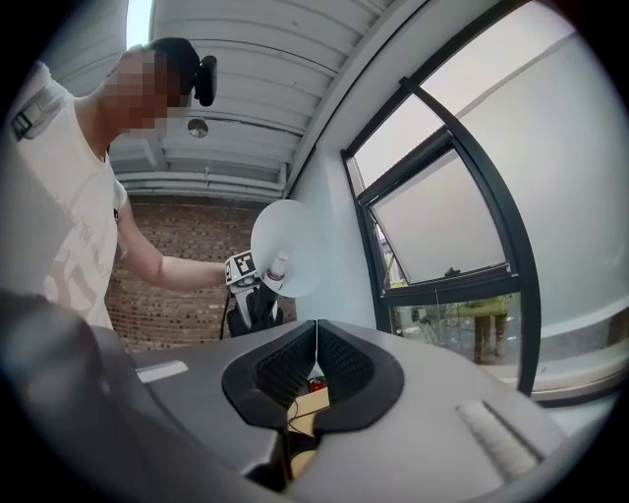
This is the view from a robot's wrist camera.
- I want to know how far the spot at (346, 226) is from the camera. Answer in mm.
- Roughly 1146 mm
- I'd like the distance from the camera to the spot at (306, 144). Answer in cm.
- Roughly 143.7 cm
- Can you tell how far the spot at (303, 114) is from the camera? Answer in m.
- Roughly 1.252 m
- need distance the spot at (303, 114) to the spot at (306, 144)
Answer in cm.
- Roughly 33.6 cm
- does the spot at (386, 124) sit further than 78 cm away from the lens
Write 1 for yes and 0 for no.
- 1
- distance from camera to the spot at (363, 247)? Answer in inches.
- Roughly 45.8 in
